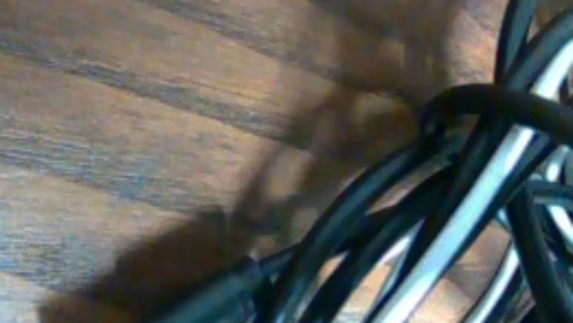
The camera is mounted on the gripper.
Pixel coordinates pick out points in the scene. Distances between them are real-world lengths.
[request] How much is the distance from pixel (435, 214) to pixel (297, 304)?
[reply] 2.6 cm
[request] How far into the scene is pixel (435, 214), counting from the camera?
[reply] 11.2 cm
[request] In this picture, how far from the camera is pixel (23, 212)?
[reply] 8.9 cm
[request] Is distance camera to pixel (297, 304) smaller than 20 cm?
[reply] yes
[request] Judging from the image, how far is pixel (23, 212) from pixel (330, 203)?
[reply] 5.5 cm
[request] Along the viewing direction, how far away is pixel (178, 106)?
[reply] 9.8 cm
[request] What depth would a depth sensor at the camera report for pixel (330, 203)?
[reply] 12.6 cm
